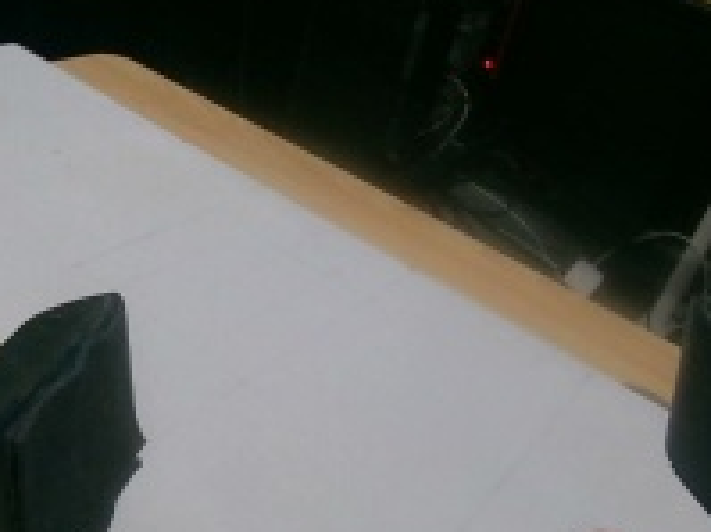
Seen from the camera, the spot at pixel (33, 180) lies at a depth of 469 mm.
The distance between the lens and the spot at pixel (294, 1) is 1605 mm.
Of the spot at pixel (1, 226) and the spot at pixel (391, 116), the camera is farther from the spot at pixel (391, 116).
